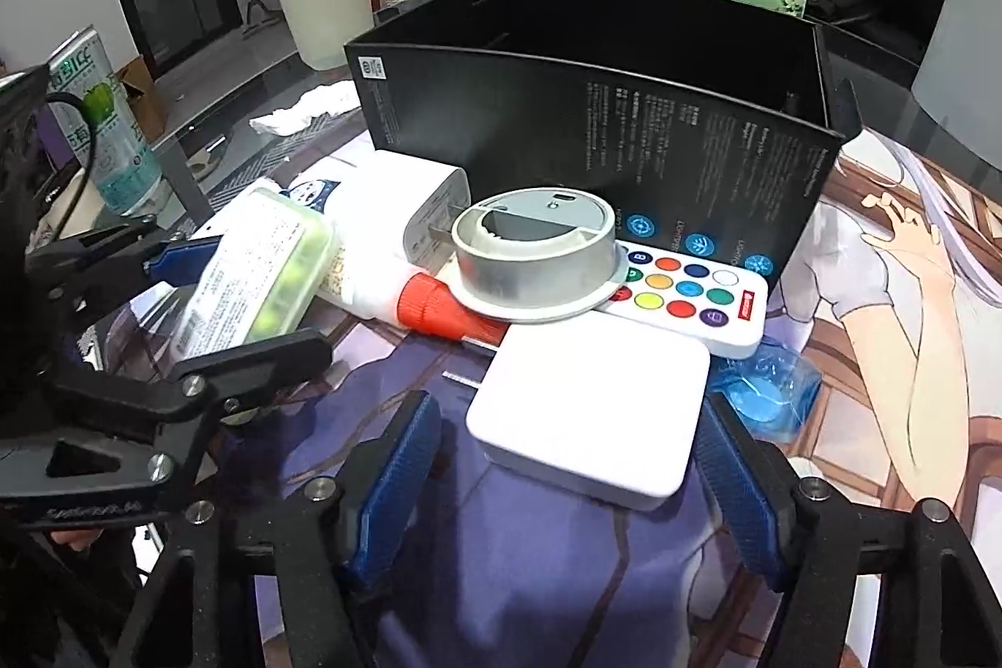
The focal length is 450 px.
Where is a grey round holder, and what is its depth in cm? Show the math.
Pixel: (537, 249)
Edges: (459, 271), (614, 238)
Size in the image = sqrt((614 - 459)^2 + (271 - 238)^2) = 158 px
Physical size: about 4.6 cm
Depth = focal length * physical size / size in the image = 450 * 4.6 / 158 = 13.1 cm
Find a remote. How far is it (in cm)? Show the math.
Pixel: (690, 301)
Edges: (623, 283), (763, 320)
Size in the image = sqrt((763 - 623)^2 + (320 - 283)^2) = 145 px
Physical size: about 4.4 cm
Depth = focal length * physical size / size in the image = 450 * 4.4 / 145 = 13.7 cm
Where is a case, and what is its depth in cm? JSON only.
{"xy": [259, 272], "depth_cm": 12.3}
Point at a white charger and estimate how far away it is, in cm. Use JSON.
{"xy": [426, 206], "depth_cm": 15.2}
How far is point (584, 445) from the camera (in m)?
0.102
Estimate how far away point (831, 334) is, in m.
0.145
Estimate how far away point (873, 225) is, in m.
0.180
